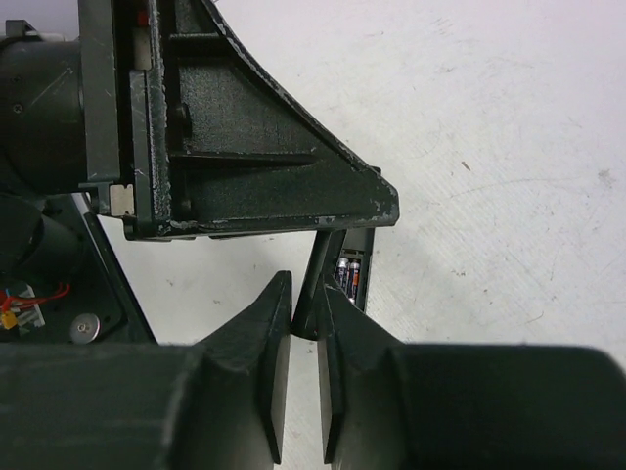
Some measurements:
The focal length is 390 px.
Camera distance of point column 127, row 312 (metres)? Reply in plain English.
Depth: 0.371 m.
I'd like the distance from the camera to point column 218, row 262. In metres, please. Reply in plain English.
0.379 m.
How far is point column 282, row 153 to point column 218, row 262 (metres)? Reply in plain English.
Approximately 0.268 m.
Which has the lower depth value, point column 211, row 196 or point column 268, row 421? Reply in plain English.
Going with point column 268, row 421.
From the camera, how far is point column 427, row 221 (metres)? Reply in plain English.
0.369 m.
